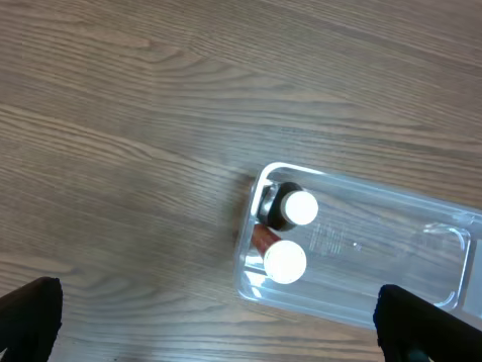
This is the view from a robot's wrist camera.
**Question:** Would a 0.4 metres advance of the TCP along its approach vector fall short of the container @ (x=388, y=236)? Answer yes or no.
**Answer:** no

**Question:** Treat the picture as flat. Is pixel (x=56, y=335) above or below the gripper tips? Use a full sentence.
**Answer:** Pixel (x=56, y=335) appears below the gripper tips in the picture.

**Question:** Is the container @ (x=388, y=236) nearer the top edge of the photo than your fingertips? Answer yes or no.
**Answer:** Yes.

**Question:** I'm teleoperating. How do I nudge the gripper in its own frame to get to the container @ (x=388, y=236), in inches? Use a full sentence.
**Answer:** In gripper coordinates, the offset from the fingertips to the container @ (x=388, y=236) is 8.5 inches right, 6.8 inches down and 10.7 inches forward.

